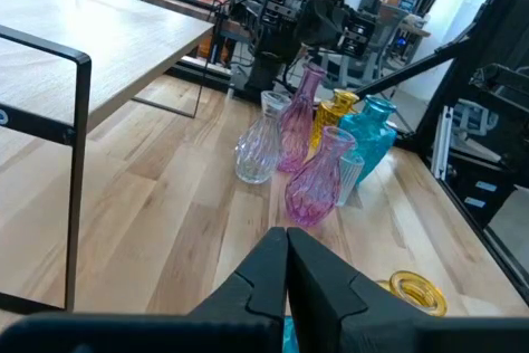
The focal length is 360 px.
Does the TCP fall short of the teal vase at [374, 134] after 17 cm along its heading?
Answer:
Yes
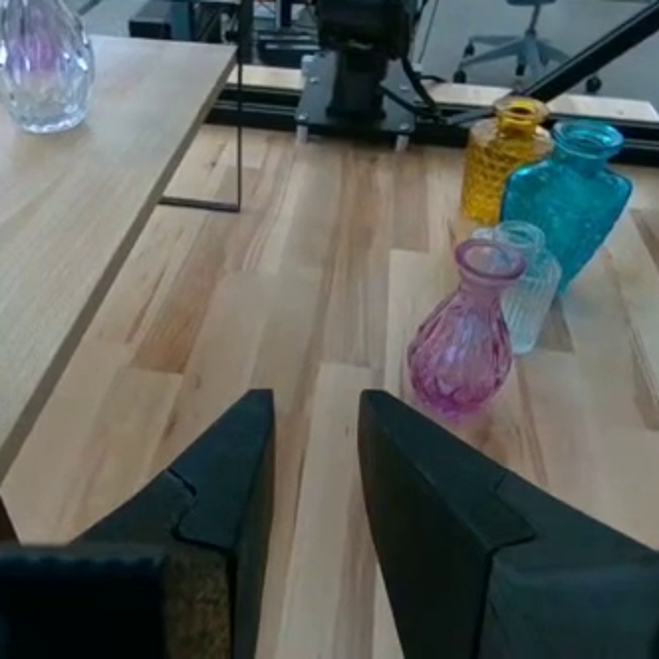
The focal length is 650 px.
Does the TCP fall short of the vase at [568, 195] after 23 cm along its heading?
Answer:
Yes
